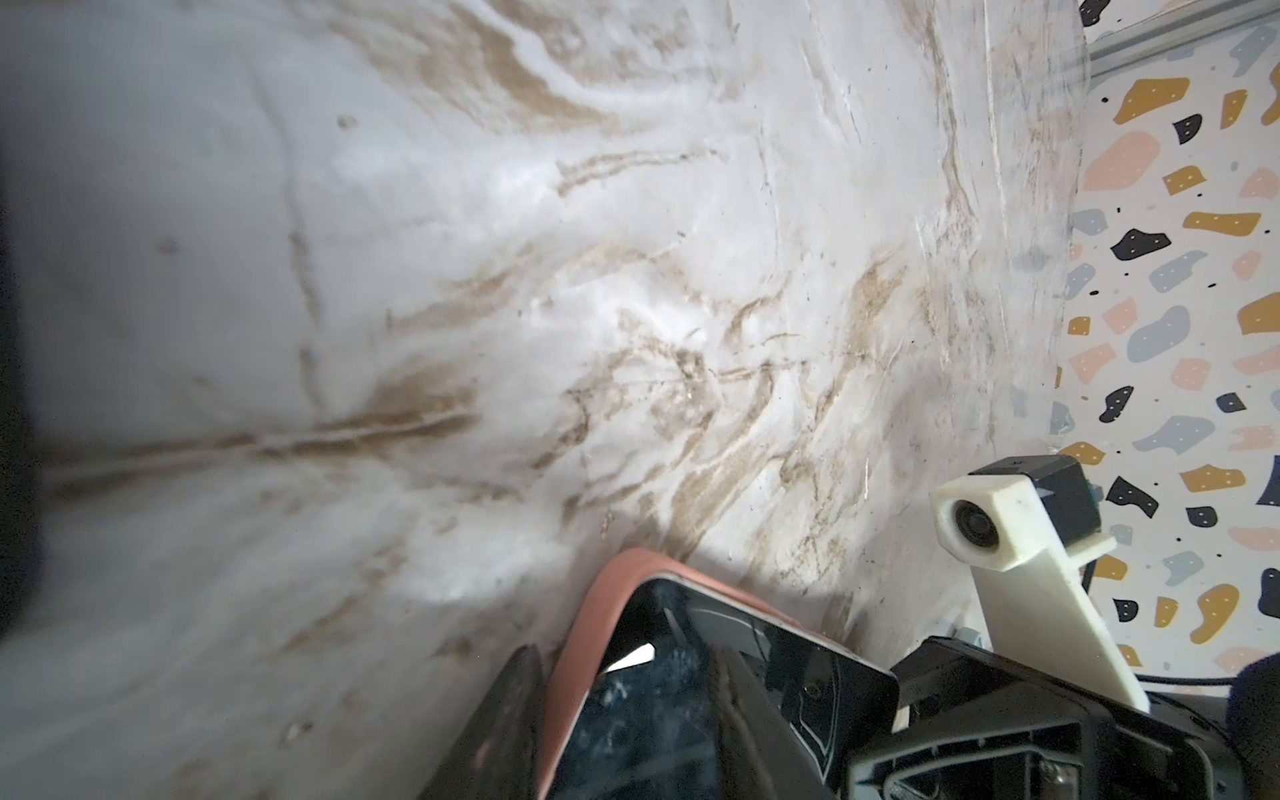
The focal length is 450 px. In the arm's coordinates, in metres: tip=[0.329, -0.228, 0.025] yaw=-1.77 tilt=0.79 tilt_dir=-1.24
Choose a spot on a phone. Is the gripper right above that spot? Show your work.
Phone: pixel (629, 729)
Going straight down, the gripper lands at: (613, 670)
Gap right in the image: about 0.003 m
Gap up in the image: about -0.015 m
Image right, in the arm's axes = (cos(yaw), sin(yaw)) = (cos(-1.77), sin(-1.77)) = (-0.198, -0.980)
Image up, in the arm's axes = (-sin(yaw), cos(yaw)) = (0.980, -0.198)
Move = gap right * image right + gap up * image up = 0.003 * (-0.198, -0.980) + (-0.015) * (0.980, -0.198) = (-0.015, 0.000) m
Goal = tip + move = (0.329, -0.228) + (-0.015, 0.000) = (0.314, -0.228) m
Distance to move = sqrt((-0.015)^2 + 0.000^2) = 0.015 m
Lined up (within 0.02 m)? 0.015 < 0.02, so yes
